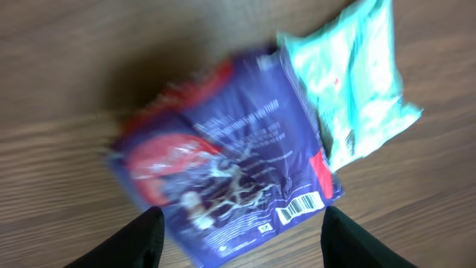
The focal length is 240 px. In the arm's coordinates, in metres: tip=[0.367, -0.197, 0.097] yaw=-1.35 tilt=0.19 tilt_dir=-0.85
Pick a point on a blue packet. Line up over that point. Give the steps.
Blue packet: at (217, 157)
Spot straight below the gripper: (224, 167)
Gap right in the image ≈ -0.004 m
Gap up in the image ≈ 0.006 m
Image right, in the arm's axes = (cos(yaw), sin(yaw)) = (cos(-1.35), sin(-1.35)) = (0.219, -0.976)
Image up, in the arm's axes = (-sin(yaw), cos(yaw)) = (0.976, 0.219)
Move = gap right × image right + gap up × image up = -0.004 × (0.219, -0.976) + 0.006 × (0.976, 0.219) = (0.005, 0.005) m
Goal = tip + move = (0.367, -0.197) + (0.005, 0.005) = (0.372, -0.192) m
Distance to move = √(0.005² + 0.005²) = 0.007 m
Lined up already (within 0.02 m)? 0.007 < 0.02, so yes
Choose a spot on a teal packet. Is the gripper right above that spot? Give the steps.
Teal packet: at (343, 58)
Spot straight below the gripper: (224, 167)
Gap right in the image ≈ 0.082 m
Gap up in the image ≈ 0.056 m
Image right, in the arm's axes = (cos(yaw), sin(yaw)) = (cos(-1.35), sin(-1.35)) = (0.219, -0.976)
Image up, in the arm's axes = (-sin(yaw), cos(yaw)) = (0.976, 0.219)
Move = gap right × image right + gap up × image up = 0.082 × (0.219, -0.976) + 0.056 × (0.976, 0.219) = (0.073, -0.068) m
Goal = tip + move = (0.367, -0.197) + (0.073, -0.068) = (0.440, -0.265) m
Distance to move = √(0.073² + (-0.068)²) = 0.100 m
Lined up (within 0.02 m)? 0.100 ≥ 0.02, so no
